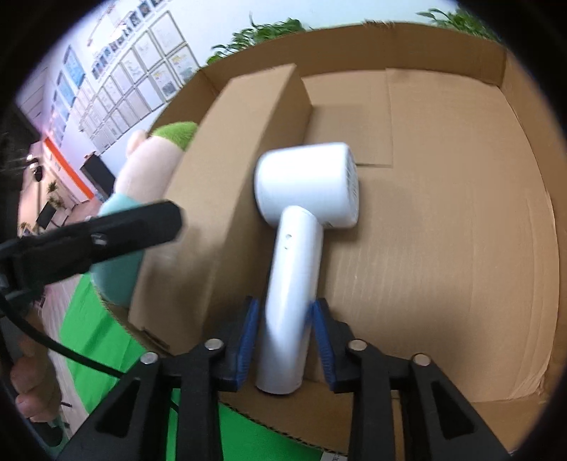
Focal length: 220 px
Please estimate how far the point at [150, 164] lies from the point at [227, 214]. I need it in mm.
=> About 105 millimetres.
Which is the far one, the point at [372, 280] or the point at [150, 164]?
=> The point at [150, 164].
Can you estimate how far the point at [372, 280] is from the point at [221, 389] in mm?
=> About 109 millimetres.
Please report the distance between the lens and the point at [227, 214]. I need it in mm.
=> About 122 millimetres.
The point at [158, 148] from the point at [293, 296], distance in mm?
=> About 173 millimetres.
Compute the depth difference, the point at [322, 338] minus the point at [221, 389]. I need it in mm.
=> About 22 millimetres.
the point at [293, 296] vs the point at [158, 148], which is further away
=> The point at [158, 148].
